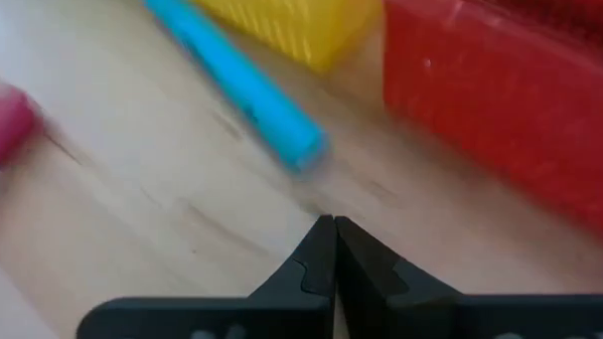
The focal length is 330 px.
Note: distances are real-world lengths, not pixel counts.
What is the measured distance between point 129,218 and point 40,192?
0.117 ft

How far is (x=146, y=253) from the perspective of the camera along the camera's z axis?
4.29 inches

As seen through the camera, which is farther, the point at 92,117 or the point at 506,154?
the point at 92,117

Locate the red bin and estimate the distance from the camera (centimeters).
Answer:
[511, 89], 8.6 centimeters

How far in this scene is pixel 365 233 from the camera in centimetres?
8.9

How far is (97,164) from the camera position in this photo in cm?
12.3

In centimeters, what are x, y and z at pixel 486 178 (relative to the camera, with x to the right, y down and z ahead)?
(7.2, 0.4, 12.6)

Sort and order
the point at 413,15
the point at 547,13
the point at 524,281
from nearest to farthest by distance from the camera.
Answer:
the point at 413,15, the point at 524,281, the point at 547,13

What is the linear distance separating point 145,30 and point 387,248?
0.494ft

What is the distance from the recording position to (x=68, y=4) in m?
0.16

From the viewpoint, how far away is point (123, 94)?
0.14m

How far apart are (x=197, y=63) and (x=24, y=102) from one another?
70 mm

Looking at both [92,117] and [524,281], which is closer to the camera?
[524,281]

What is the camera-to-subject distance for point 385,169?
126mm

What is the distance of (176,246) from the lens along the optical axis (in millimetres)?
110

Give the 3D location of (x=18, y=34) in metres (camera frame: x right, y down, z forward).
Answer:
(-0.133, -0.063, 0.153)

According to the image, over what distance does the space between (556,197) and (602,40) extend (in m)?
0.10

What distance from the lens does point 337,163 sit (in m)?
0.13
